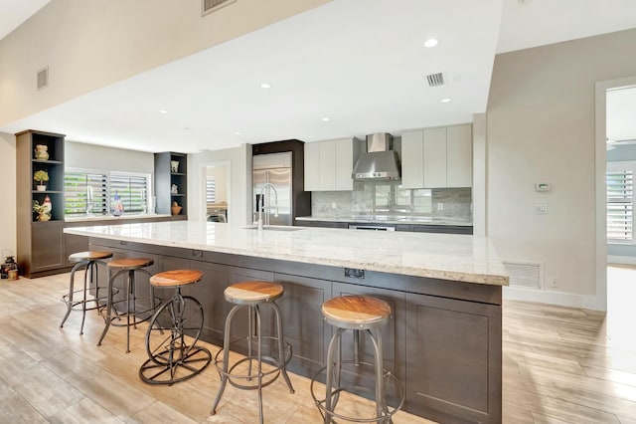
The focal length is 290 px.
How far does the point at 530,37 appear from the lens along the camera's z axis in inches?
132

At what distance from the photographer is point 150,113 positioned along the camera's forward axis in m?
3.76

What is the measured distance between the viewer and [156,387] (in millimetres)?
1893

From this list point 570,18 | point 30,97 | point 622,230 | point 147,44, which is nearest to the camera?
point 147,44

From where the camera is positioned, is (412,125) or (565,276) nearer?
(565,276)

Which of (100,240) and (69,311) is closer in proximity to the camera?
(69,311)

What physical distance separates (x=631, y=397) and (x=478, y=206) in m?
2.33

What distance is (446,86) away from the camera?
110 inches

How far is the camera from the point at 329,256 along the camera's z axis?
1.61m

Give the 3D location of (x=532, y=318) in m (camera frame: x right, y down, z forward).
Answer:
(2.23, 1.11, 3.05)

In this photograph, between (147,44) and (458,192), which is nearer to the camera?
(147,44)

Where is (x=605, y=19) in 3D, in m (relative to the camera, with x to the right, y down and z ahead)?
(2.99, -2.00, 3.04)

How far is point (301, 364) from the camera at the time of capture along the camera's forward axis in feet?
6.52

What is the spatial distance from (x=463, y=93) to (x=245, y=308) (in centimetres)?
290

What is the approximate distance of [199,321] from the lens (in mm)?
2521

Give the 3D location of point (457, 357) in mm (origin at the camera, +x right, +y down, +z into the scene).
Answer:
(710, 741, 1487)

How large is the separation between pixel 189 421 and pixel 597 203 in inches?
172

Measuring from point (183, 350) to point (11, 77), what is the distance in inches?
198

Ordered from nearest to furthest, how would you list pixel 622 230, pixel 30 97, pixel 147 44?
pixel 147 44 → pixel 30 97 → pixel 622 230

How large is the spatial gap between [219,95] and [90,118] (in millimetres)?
2246

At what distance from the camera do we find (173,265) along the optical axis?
2.66 m

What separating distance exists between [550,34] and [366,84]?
2356 mm

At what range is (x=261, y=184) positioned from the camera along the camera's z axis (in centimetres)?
575
